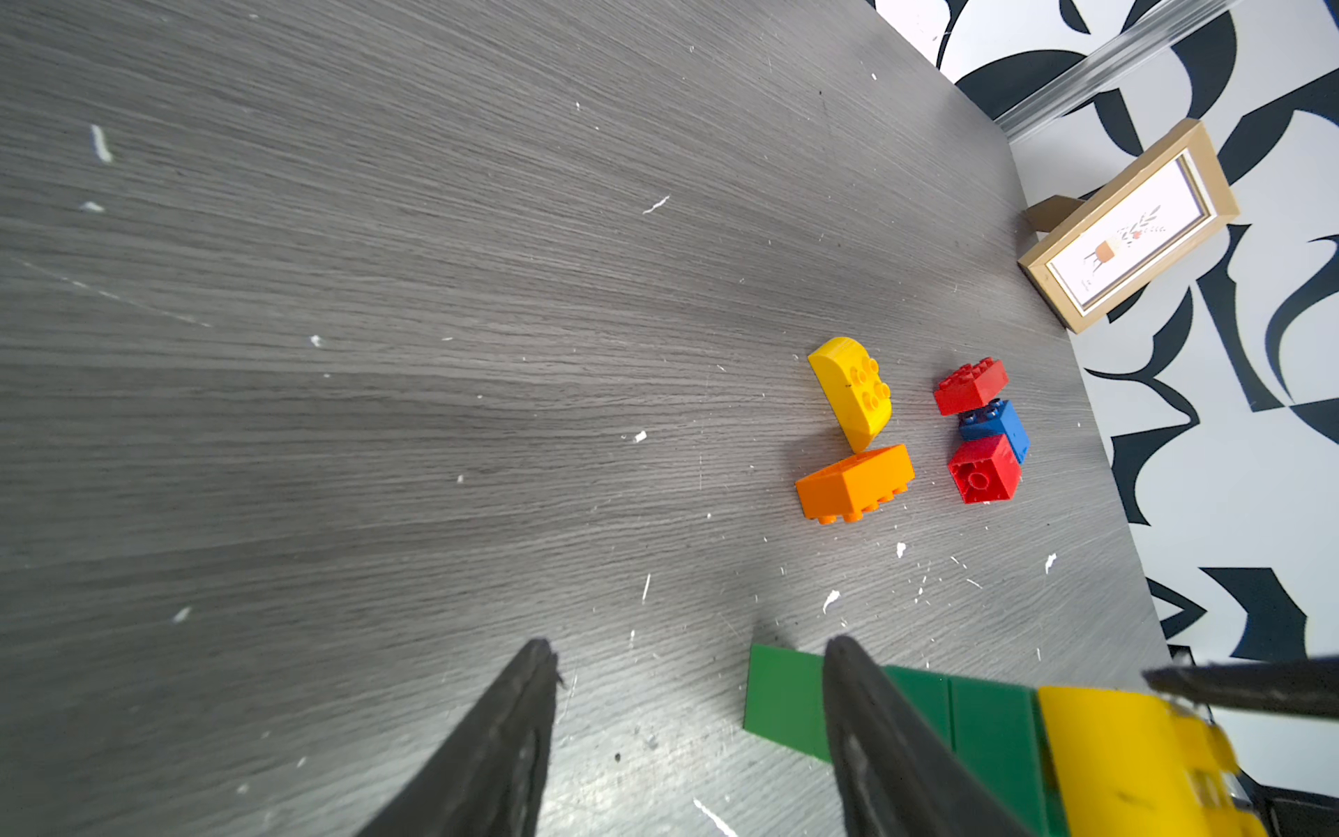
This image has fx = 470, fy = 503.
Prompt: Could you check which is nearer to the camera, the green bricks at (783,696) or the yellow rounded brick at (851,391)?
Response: The green bricks sits closer.

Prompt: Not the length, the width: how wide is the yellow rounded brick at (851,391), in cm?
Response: About 3.5 centimetres across.

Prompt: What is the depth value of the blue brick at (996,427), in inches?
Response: It's about 14.1 inches away.

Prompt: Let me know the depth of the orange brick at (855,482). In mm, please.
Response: Maybe 228 millimetres.

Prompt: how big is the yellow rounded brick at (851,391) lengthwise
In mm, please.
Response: My estimate is 58 millimetres.

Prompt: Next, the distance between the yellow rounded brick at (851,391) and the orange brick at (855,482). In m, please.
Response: That's roughly 0.060 metres.

